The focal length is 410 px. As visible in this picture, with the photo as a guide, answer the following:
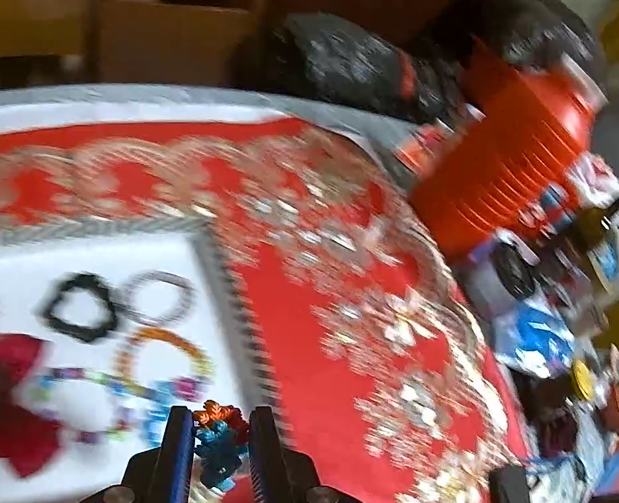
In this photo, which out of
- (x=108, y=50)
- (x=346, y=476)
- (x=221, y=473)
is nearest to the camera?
(x=221, y=473)

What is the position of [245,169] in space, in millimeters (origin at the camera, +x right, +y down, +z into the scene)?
(-76, -103, 497)

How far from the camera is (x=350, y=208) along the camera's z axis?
1.756 ft

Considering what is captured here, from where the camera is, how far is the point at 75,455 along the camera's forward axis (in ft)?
0.732

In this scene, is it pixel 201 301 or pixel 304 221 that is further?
pixel 304 221

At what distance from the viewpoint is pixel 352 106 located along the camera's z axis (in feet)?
2.880

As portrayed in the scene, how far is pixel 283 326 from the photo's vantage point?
0.382m

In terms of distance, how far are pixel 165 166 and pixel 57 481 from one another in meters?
0.346

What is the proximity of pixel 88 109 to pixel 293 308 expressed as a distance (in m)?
0.356

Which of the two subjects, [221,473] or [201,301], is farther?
[201,301]

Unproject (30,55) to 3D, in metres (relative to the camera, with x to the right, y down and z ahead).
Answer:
(-0.623, -0.507, 0.725)

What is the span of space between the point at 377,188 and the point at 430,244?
0.330 feet

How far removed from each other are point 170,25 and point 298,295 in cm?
69.9

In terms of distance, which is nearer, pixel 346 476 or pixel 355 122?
pixel 346 476

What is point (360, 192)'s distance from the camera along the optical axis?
53.6 centimetres

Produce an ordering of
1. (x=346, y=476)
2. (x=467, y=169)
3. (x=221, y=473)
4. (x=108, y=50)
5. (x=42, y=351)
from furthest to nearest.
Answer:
(x=108, y=50) > (x=467, y=169) > (x=346, y=476) > (x=42, y=351) > (x=221, y=473)

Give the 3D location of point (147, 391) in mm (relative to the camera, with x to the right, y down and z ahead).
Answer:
(-122, 106, 279)

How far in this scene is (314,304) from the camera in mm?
417

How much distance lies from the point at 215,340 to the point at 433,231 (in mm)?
323

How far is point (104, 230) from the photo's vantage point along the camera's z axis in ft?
1.053

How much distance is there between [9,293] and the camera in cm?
26.4

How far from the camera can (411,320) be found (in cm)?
47.8

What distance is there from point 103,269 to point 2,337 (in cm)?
11.1
